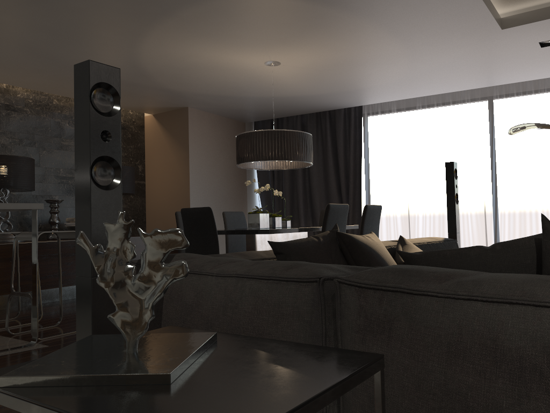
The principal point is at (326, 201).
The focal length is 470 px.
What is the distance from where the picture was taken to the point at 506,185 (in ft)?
21.3

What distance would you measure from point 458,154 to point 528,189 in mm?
1057

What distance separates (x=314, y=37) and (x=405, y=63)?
1.27 m

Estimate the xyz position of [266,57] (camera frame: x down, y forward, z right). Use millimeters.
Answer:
(-1472, 4817, -613)

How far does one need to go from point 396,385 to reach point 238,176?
6.94m

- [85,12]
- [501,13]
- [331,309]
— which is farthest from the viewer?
[501,13]

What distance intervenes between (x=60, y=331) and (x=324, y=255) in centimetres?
275

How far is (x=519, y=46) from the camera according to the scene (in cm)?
472

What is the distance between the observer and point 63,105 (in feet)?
20.3

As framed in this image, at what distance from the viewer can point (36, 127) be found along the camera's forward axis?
590 centimetres

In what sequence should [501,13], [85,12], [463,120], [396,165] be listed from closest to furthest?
1. [85,12]
2. [501,13]
3. [463,120]
4. [396,165]

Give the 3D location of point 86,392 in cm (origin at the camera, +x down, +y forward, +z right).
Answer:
(30, 73, -37)

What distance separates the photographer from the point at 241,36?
14.0ft

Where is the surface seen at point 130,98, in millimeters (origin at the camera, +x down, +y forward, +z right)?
(-1357, 6226, -2591)

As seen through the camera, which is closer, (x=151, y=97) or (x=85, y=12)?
(x=85, y=12)

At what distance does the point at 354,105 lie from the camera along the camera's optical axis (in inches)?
273

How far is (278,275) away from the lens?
4.36 ft

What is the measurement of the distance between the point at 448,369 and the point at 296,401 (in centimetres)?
38

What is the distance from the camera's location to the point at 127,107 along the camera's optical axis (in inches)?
264

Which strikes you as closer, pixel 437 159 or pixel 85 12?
pixel 85 12

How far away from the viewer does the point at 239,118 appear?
24.8ft

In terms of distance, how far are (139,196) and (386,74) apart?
412 cm

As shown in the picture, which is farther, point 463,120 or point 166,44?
point 463,120
